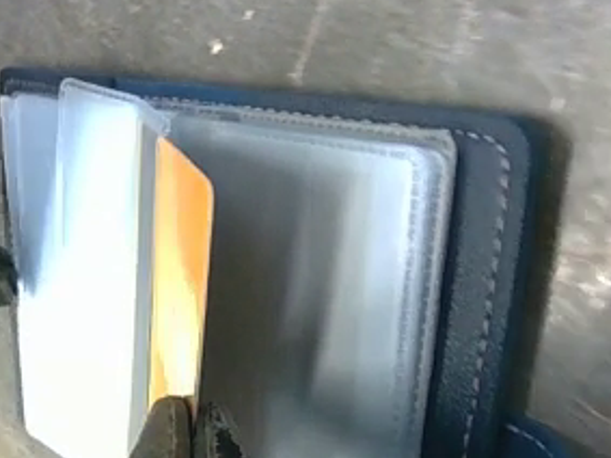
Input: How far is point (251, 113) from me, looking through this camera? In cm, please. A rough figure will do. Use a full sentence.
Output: Point (251, 113) has a depth from the camera of 16 centimetres.
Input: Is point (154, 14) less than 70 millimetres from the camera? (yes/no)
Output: no
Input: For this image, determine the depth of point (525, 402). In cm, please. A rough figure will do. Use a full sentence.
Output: In this image, the depth of point (525, 402) is roughly 13 centimetres.
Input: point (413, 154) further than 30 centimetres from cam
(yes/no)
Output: no
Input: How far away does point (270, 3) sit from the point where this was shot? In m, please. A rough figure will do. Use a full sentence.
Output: Looking through the camera, point (270, 3) is about 0.16 metres away.
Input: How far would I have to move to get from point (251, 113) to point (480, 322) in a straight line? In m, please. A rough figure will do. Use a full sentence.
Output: A straight line from point (251, 113) to point (480, 322) would be 0.06 metres long.
